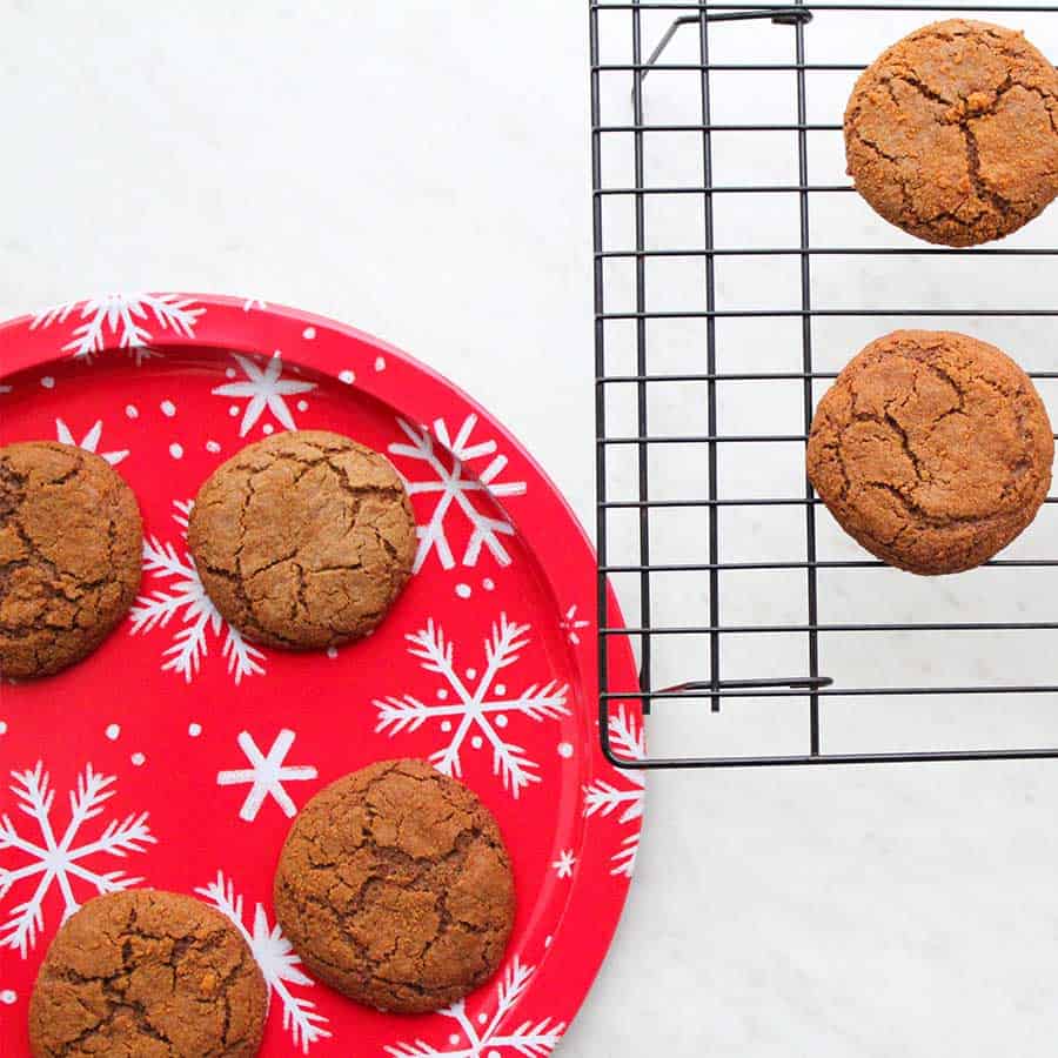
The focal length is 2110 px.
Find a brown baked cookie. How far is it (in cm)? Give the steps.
Pixel: (397, 888)
Edges: (348, 775), (444, 1005)
Apparent size = √((444 - 348)² + (1005 - 775)²) = 249 px
True size ≈ 6.9 cm
Distance from the camera = focal length × true size / apparent size = 2110 × 6.9 / 249 = 58.5 cm
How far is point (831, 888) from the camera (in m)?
0.612
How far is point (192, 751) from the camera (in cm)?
59.8
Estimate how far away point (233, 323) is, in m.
0.589
